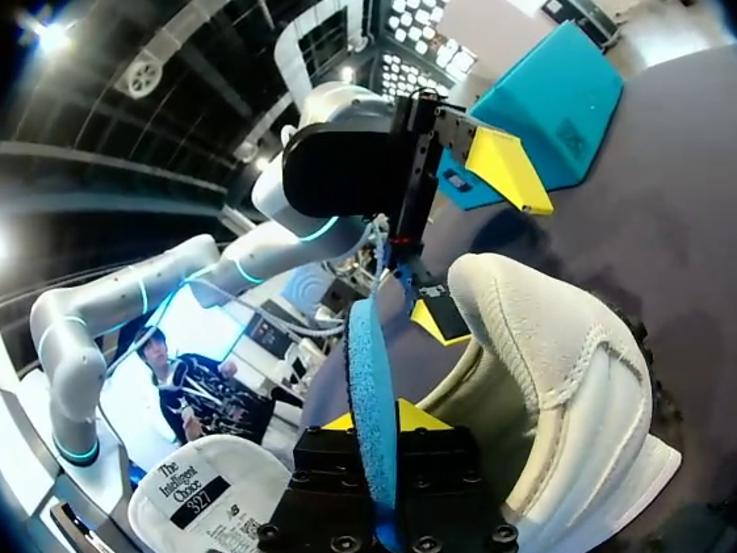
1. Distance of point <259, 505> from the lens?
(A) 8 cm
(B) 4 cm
(A)
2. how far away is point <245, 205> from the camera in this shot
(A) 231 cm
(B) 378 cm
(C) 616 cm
(C)
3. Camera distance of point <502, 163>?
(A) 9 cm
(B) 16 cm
(A)
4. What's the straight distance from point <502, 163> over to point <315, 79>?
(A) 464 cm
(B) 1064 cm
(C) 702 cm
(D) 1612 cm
(C)
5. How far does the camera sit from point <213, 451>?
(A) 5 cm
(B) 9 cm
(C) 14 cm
(B)
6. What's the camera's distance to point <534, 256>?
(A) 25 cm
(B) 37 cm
(A)
